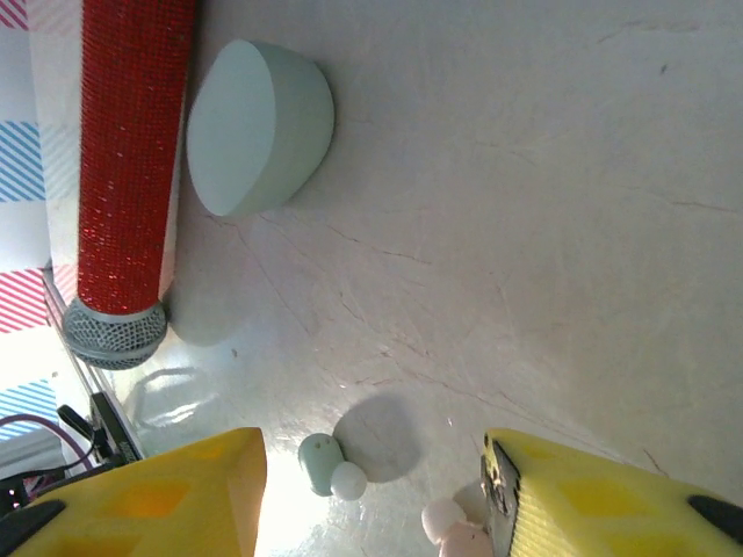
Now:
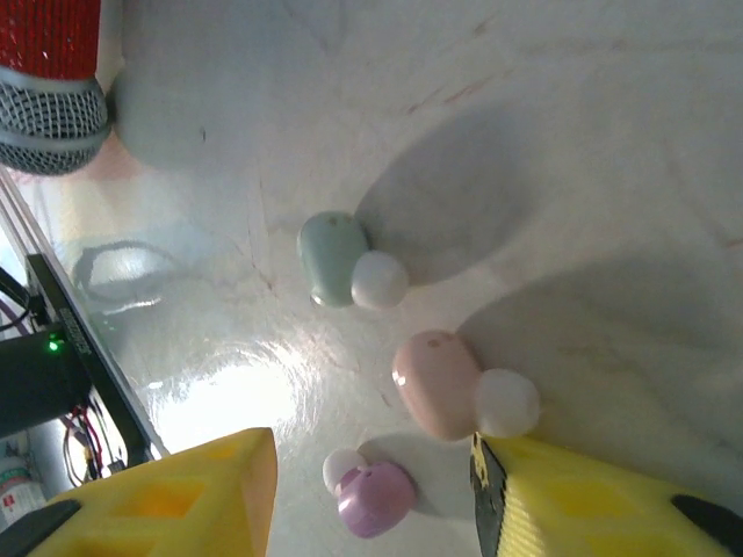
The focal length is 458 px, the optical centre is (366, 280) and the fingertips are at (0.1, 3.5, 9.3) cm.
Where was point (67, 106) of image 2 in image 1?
[141, 326]
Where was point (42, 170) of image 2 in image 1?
[122, 368]
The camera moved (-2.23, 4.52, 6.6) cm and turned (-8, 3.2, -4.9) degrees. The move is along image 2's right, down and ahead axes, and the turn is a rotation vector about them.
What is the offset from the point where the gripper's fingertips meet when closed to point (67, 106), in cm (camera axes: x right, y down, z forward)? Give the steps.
In image 1: (141, 326)
Lens distortion: small
With the camera's turn undone = (141, 326) rotated by (8, -3.2, 4.9) degrees = (108, 241)
Disparity in y = 241 − 106 = 135 px
Pixels from centre = 241 − 280 = -39 px
Depth = (focal length × move down − pixels from centre × move ahead) ÷ disparity = (458 × 4.52 − (-39) × 6.6) ÷ 135 = (2070.16 − (-257.4)) ÷ 135 = 2327.56 ÷ 135 = 17.2 cm
Right of the camera ≈ -11.3 cm
Down from the camera ≈ -6.7 cm
From the fingertips = (right, down, depth) − fingertips = (-11.3, -6.7, 17.2) − (0.1, 3.5, 9.3) = (-11.4, -10.2, 7.9) cm
Between the fingers? no
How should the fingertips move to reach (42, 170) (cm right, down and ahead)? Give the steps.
In image 1: (122, 368)
Lens distortion: small
With the camera's turn undone = (122, 368) rotated by (8, -3.2, 4.9) degrees = (88, 282)
Disparity in y = 282 − 170 = 112 px
Pixels from centre = 282 − 280 = 2 px
Depth = (focal length × move down − pixels from centre × move ahead) ÷ disparity = (458 × 4.52 − 2 × 6.6) ÷ 112 = (2070.16 − 13.2) ÷ 112 = 2056.96 ÷ 112 = 18.4 cm
Right of the camera ≈ -13.2 cm
Down from the camera ≈ -4.5 cm
From the fingertips = (right, down, depth) − fingertips = (-13.2, -4.5, 18.4) − (0.1, 3.5, 9.3) = (-13.3, -8.0, 9.1) cm
Between the fingers? no
